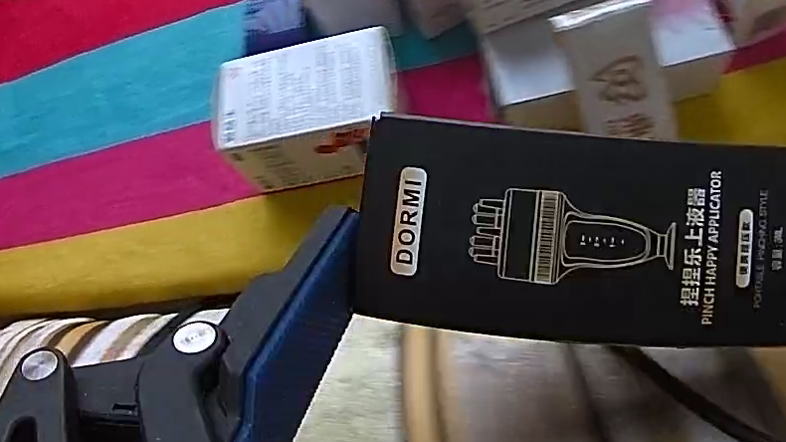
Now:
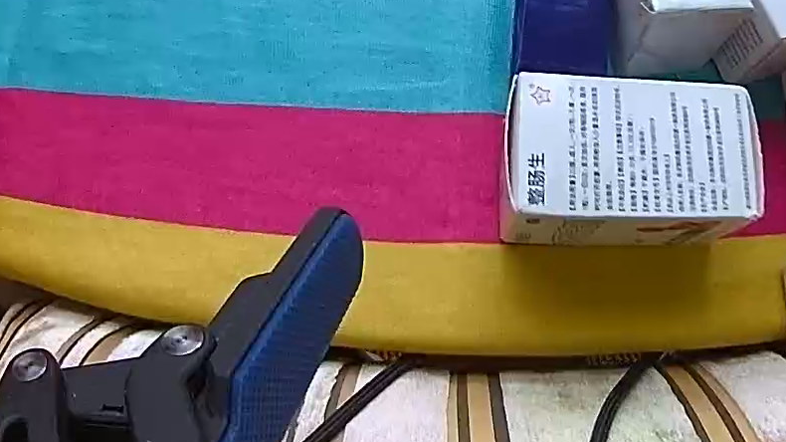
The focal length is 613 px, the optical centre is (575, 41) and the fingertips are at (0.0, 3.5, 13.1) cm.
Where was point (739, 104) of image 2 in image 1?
[374, 39]
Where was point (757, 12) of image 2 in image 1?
out of view
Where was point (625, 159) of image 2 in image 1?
[285, 99]
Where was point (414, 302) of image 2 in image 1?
[212, 250]
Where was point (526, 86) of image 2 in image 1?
[225, 70]
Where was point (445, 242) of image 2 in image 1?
[228, 202]
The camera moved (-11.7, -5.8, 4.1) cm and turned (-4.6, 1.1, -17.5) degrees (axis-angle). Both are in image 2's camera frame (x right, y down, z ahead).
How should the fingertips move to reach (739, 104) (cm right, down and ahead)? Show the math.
In image 1: (374, 39)
Lens distortion: small
With the camera's turn undone = (374, 39) rotated by (4.6, -1.1, 17.5) degrees = (377, -73)
Disparity in x = 377 - 739 = -362 px
Pixels from centre = 377 - 575 = -198 px
Depth = (focal length × move right - pixels from centre × move ahead) / disparity = (613 × (-11.7) - (-198) × 4.1) / (-362) = (-7172.1 - (-811.8)) / (-362) = -6360.3 / (-362) = 17.6 cm
Right of the camera ≈ 4.9 cm
Down from the camera ≈ 1.9 cm
From the fingertips = (right, down, depth) - fingertips = (4.9, 1.9, 17.6) - (0.0, 3.5, 13.1) = (4.9, -1.6, 4.5) cm
Between the fingers? no
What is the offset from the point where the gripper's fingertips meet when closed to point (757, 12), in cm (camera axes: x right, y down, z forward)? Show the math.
In image 1: out of view, so can't triangulate
Estimated depth ≈ 18.9 cm
Right of the camera ≈ 5.8 cm
Down from the camera ≈ -0.9 cm
From the fingertips = (right, down, depth) - fingertips = (5.8, -0.9, 18.9) - (0.0, 3.5, 13.1) = (5.8, -4.4, 5.8) cm
Between the fingers? no
